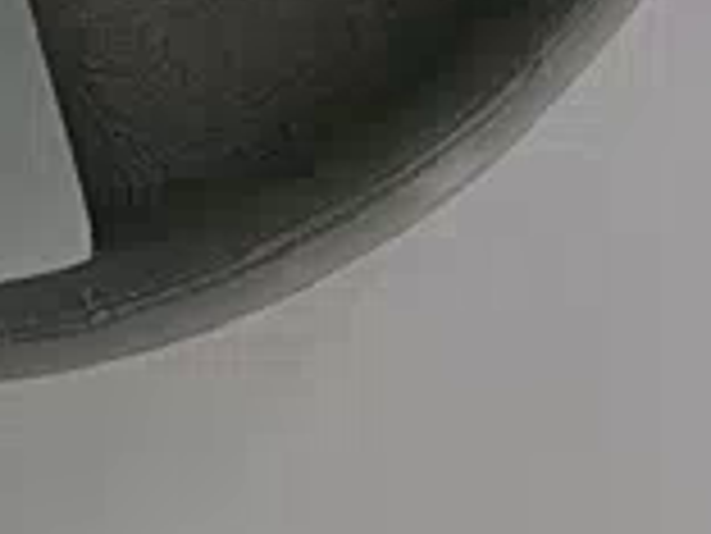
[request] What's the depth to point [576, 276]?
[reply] I'd say 9.6 inches.
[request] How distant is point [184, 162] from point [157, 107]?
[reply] Estimated: 0.4 inches.
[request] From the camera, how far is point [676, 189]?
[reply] Maybe 9.7 inches.
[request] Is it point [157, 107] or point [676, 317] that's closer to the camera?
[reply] That would be point [157, 107].
